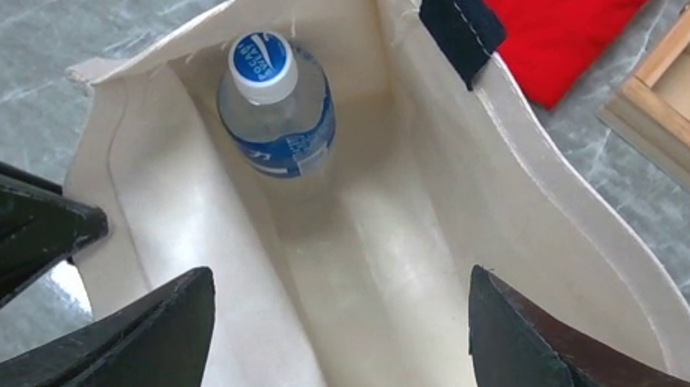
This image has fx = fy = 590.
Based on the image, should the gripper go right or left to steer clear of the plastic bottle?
Right
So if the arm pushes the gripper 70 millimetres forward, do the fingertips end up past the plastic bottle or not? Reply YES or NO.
NO
